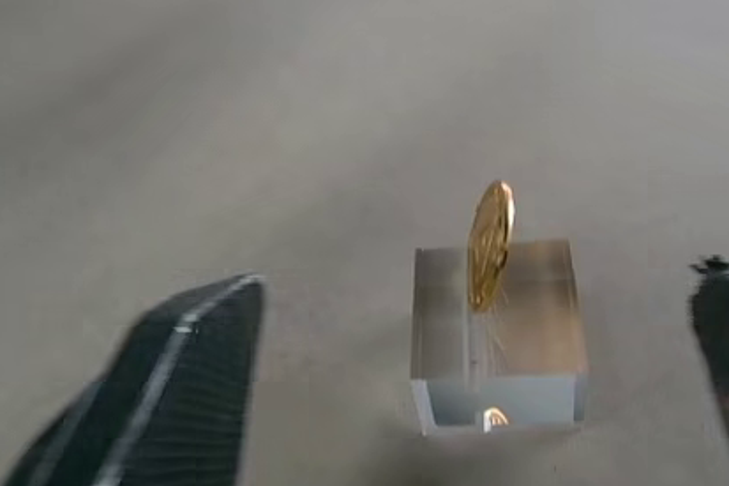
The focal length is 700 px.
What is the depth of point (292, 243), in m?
0.162
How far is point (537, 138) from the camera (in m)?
0.177
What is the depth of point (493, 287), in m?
0.120
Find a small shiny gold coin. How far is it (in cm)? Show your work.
Location: (489, 235)
Opposite edges: (476, 312), (500, 181)
Apparent span = √((500 - 476)² + (312 - 181)²) = 133 px
Physical span ≈ 2.3 cm
Distance = focal length × physical span / apparent span = 700 × 2.3 / 133 = 12.1 cm
